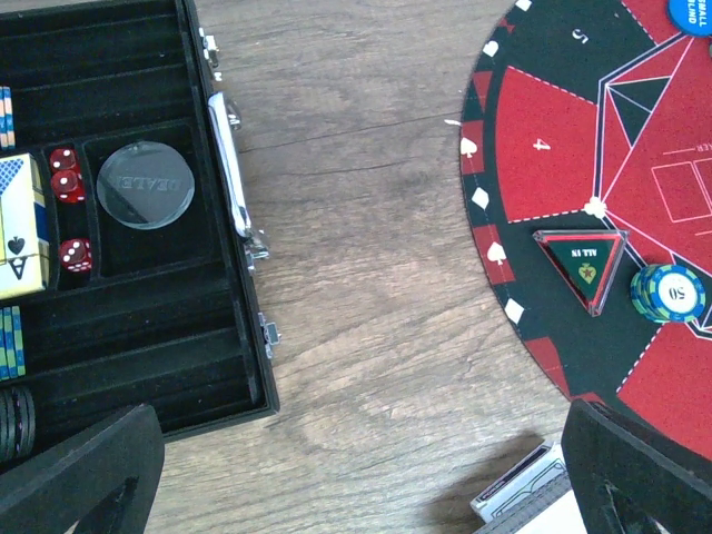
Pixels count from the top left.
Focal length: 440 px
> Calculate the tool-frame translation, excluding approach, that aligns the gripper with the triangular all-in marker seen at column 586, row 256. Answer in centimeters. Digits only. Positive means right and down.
(+16.0, +4.8)
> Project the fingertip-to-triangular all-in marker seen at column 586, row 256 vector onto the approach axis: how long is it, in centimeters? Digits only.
21.1
